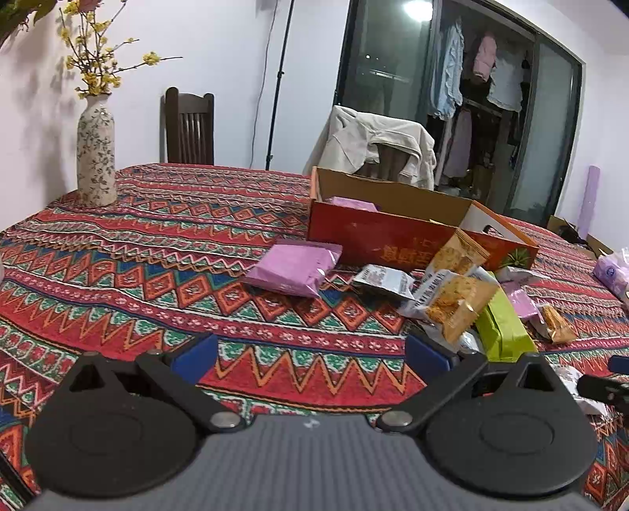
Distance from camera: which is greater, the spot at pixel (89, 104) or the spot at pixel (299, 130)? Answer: The spot at pixel (299, 130)
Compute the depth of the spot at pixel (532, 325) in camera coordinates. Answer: 26.7 cm
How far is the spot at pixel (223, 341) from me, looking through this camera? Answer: 20.5 cm
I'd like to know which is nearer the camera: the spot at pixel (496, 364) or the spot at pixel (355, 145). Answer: The spot at pixel (496, 364)
